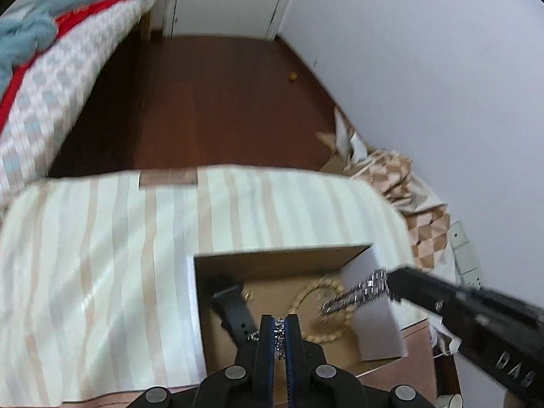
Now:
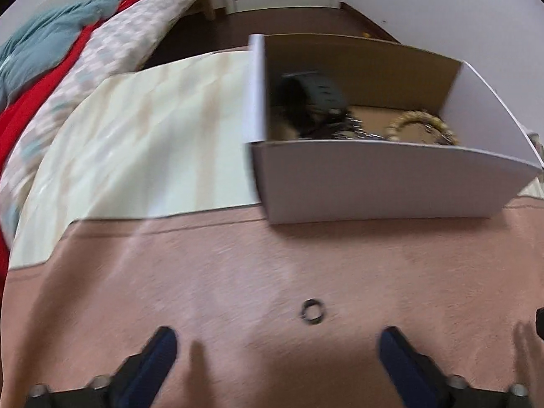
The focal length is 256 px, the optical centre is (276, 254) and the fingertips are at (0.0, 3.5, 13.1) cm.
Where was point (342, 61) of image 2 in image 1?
[255, 259]
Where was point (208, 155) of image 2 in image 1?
[154, 345]
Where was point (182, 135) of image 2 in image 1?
[132, 327]
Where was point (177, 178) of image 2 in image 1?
[136, 368]
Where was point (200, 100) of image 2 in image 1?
[139, 283]
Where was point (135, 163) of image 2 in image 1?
[101, 355]
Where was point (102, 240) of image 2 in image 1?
out of view
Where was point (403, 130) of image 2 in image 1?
[305, 300]
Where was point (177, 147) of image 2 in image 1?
[130, 337]
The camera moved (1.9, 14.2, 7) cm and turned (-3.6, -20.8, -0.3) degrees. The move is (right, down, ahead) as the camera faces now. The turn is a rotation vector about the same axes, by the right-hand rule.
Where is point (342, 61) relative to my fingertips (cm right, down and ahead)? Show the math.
Match in image 1: (255, 259)
Lens distortion: too large to triangulate
Depth ≈ 14.9 cm
Right of the camera ≈ 5.0 cm
Down from the camera ≈ -14.7 cm
From the fingertips = (right, down, depth) - fingertips = (5.0, -14.7, 14.9) - (0.0, 3.5, 13.1) = (5.0, -18.2, 1.8) cm
Would closing now pinch that exact spot? no
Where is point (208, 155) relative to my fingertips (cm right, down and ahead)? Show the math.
Match in image 1: (154, 345)
Lens distortion: too large to triangulate
Depth ≈ 17.4 cm
Right of the camera ≈ -5.0 cm
Down from the camera ≈ -7.3 cm
From the fingertips = (right, down, depth) - fingertips = (-5.0, -7.3, 17.4) - (0.0, 3.5, 13.1) = (-5.0, -10.8, 4.3) cm
Would closing now pinch that exact spot? no
